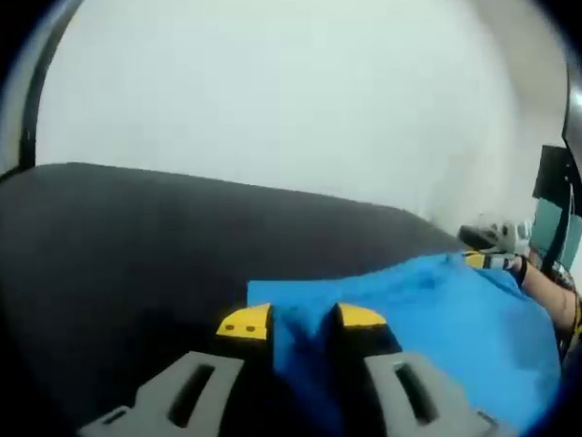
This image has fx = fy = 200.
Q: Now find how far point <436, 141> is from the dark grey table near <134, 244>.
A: 83.6 cm.
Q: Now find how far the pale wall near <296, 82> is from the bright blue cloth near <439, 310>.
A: 44.3 cm.
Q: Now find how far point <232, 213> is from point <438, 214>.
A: 90.2 cm.
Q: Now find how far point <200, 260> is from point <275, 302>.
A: 7.0 cm.
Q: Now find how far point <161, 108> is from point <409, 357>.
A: 45.7 cm.
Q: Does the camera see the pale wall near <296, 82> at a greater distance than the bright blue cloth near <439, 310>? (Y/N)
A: Y.
